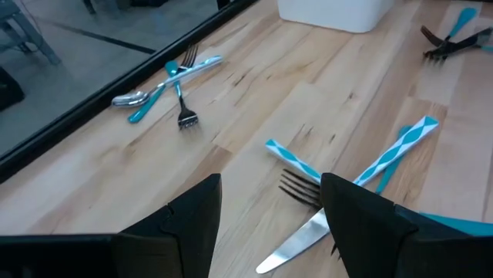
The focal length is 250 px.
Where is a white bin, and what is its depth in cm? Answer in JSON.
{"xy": [351, 15], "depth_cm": 39.5}
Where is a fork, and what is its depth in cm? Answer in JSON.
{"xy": [135, 116], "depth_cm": 34.7}
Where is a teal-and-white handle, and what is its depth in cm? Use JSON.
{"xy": [427, 124], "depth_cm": 25.2}
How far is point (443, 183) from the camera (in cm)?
22.6
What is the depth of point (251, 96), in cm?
34.6
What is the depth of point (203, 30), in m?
0.476
